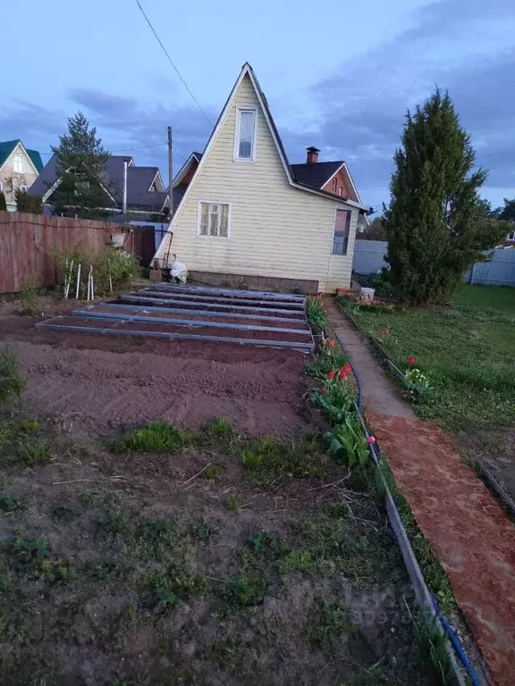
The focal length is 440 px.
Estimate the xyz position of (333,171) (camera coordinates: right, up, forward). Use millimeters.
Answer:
(3819, 8656, 22172)

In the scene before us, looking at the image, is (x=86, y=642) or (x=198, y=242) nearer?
(x=86, y=642)

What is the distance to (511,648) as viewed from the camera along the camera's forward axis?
217 centimetres

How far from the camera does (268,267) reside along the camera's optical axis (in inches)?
585

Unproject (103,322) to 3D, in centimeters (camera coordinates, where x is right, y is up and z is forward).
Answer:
(-286, 39, 812)

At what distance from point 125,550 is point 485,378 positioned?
5.42 metres

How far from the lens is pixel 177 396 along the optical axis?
15.9 ft

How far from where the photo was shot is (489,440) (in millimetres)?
4527

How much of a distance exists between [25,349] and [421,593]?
5.63 m

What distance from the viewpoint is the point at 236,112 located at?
14148 millimetres

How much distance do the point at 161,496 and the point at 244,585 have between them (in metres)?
1.05

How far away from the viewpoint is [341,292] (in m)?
14.7

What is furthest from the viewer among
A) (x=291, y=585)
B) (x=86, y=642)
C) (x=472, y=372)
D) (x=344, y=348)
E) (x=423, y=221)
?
(x=423, y=221)

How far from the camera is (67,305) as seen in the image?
9.45m

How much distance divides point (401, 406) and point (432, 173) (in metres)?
9.37

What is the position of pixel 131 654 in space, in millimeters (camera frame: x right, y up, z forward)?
(-570, -1413, 1989)

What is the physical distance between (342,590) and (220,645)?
2.43ft

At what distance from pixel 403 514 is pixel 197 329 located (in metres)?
5.53

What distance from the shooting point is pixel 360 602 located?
2.35 metres

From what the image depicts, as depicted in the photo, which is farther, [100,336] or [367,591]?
[100,336]

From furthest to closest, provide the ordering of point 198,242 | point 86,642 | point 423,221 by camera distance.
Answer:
point 198,242 → point 423,221 → point 86,642

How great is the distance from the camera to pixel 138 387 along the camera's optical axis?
5027 mm

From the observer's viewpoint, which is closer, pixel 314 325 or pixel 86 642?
pixel 86 642
